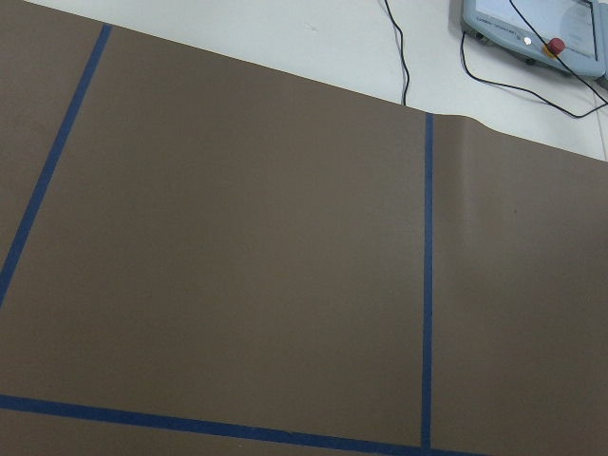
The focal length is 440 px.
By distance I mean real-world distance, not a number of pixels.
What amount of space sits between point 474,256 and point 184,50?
0.411 metres

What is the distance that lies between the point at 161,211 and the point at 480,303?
0.355 meters

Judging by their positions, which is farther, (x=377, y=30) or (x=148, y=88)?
(x=377, y=30)

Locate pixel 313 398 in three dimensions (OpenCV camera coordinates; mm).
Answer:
(9, 155, 409)

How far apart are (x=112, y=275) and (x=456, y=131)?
0.439 m

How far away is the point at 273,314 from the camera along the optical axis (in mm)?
427

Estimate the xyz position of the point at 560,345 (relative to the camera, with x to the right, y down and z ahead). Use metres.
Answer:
(0.289, 0.129, 0.496)

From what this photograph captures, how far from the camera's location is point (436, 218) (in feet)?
1.693

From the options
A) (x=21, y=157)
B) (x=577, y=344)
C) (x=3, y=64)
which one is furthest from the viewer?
(x=577, y=344)

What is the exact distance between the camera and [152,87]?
0.483 meters

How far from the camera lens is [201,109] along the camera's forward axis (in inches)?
19.23

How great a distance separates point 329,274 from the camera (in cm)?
45.7

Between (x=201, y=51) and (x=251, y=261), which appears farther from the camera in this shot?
(x=201, y=51)

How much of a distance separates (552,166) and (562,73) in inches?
14.39

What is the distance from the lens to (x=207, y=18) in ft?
2.186

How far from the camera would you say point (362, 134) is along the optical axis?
20.97 inches

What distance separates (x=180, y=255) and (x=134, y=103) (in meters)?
0.177

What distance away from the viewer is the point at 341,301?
450 mm

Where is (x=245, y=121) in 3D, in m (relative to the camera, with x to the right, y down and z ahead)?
(-0.066, -0.123, 0.498)

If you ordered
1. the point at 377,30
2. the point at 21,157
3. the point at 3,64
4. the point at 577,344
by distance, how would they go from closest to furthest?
the point at 21,157
the point at 3,64
the point at 577,344
the point at 377,30

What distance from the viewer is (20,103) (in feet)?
1.442

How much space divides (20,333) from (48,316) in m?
0.024

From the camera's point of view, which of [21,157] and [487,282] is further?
[487,282]
